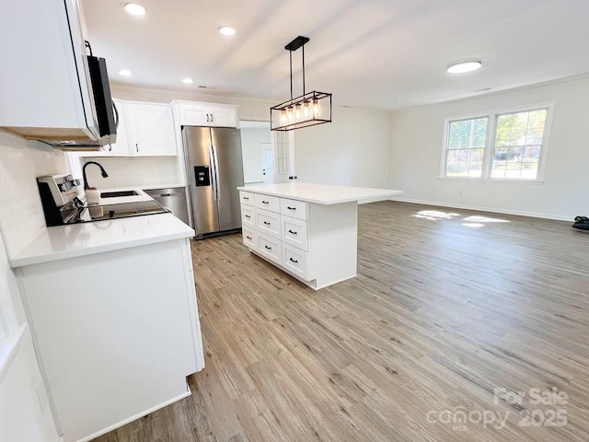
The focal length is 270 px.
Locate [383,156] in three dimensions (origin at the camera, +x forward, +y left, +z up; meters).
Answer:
(7.89, -2.56, 1.87)

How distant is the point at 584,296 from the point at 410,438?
2.37m

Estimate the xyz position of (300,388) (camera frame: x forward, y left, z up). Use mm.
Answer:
(1541, -34, -941)

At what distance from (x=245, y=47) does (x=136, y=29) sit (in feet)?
3.37

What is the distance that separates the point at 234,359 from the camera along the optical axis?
1783mm

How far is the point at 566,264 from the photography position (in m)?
3.10

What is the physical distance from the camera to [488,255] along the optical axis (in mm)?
3461

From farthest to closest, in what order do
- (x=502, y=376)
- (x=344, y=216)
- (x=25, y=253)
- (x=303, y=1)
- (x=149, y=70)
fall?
1. (x=149, y=70)
2. (x=344, y=216)
3. (x=303, y=1)
4. (x=502, y=376)
5. (x=25, y=253)

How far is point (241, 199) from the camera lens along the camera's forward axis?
383cm

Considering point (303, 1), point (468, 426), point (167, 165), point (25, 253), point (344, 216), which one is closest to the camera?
point (25, 253)

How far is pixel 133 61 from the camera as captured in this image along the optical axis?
10.7ft

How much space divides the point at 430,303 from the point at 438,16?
8.35ft

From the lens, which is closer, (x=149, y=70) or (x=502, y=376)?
(x=502, y=376)

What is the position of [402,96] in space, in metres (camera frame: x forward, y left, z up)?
(5.67, -2.24, 2.59)

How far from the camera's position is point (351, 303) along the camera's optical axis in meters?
2.43

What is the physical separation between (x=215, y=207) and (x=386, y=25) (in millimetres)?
3423

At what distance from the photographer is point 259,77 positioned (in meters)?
4.03

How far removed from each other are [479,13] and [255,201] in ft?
9.31

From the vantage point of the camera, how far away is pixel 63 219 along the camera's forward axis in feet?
5.42

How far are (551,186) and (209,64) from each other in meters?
6.29

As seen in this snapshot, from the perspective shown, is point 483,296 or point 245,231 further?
point 245,231

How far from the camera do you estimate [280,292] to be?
2.67 meters

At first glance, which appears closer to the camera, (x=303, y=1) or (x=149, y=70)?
(x=303, y=1)
